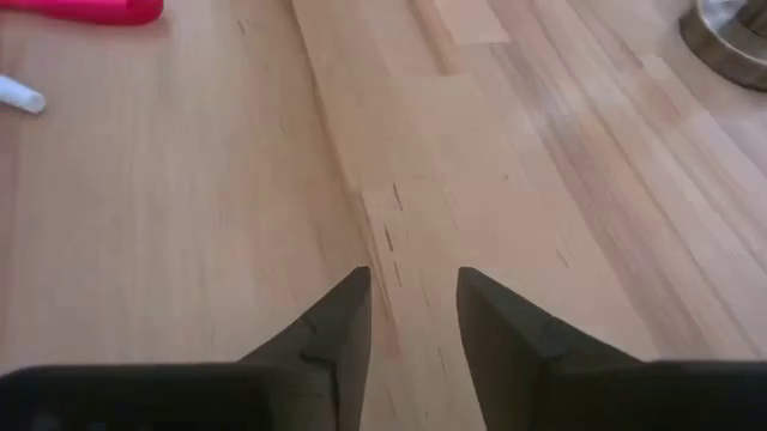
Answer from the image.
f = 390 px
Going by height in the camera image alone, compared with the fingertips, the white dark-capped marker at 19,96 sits higher.
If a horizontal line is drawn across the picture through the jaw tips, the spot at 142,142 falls above it.
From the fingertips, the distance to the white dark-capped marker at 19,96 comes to 175 mm.
